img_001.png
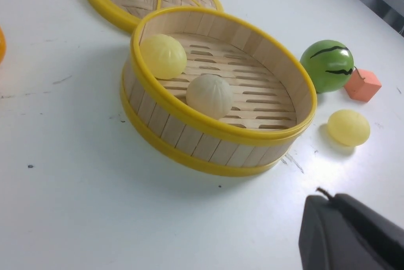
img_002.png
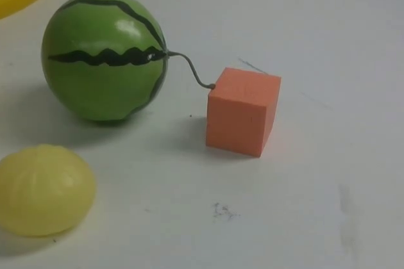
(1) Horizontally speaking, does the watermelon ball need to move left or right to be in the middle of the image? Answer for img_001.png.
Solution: left
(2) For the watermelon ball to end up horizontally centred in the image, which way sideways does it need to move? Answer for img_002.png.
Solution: right
